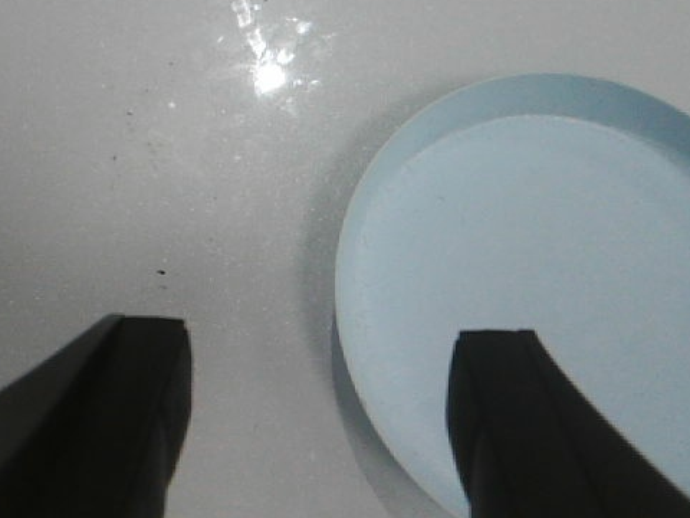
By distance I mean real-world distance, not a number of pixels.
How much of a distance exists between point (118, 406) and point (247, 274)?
18.7cm

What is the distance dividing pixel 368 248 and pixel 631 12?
0.567 ft

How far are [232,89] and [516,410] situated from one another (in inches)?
9.32

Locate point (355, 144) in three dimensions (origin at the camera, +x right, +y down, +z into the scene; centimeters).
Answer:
(0.5, -4.9, 29.7)

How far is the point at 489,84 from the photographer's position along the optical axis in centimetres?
30.1

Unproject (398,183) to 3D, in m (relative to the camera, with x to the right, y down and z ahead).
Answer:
(0.022, -0.031, 0.291)

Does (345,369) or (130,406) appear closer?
(130,406)

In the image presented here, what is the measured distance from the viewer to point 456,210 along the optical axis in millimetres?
293

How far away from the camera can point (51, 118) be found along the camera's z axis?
0.290m

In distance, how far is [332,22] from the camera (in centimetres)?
31.3

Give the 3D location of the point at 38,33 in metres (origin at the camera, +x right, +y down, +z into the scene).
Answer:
(-0.133, -0.097, 0.299)

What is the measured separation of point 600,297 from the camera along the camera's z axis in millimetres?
288

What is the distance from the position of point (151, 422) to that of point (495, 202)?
8.96 inches

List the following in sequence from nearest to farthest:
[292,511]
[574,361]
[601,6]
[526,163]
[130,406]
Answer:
[130,406]
[292,511]
[574,361]
[526,163]
[601,6]

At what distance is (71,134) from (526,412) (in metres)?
0.249

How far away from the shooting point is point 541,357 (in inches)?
4.16

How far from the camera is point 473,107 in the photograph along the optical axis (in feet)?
0.992

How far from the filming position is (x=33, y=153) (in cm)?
28.5

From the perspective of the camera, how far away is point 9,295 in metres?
0.269

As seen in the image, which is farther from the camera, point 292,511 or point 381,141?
point 381,141

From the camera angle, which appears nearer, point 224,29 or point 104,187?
point 104,187

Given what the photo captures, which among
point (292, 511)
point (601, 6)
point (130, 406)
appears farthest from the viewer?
point (601, 6)

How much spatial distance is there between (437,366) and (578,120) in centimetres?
12.7
